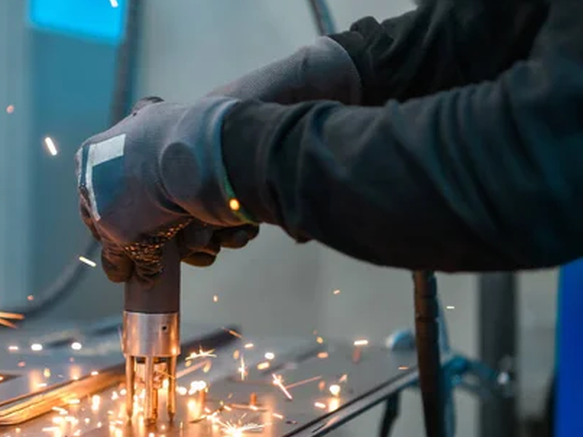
How wide does the welding glove located at (x=159, y=188) measure?
4.9 in.
From this photo, how wide is the handheld tool located at (x=152, y=337)?
1.6 in.
Tell me the distance from the viewpoint to the handheld tool located at (x=152, y=337).
41.9 in.
Judging from the image, how far is the welding glove located at (x=159, y=188) from the handheld tool located at (x=152, y=337)?
4.7 in.
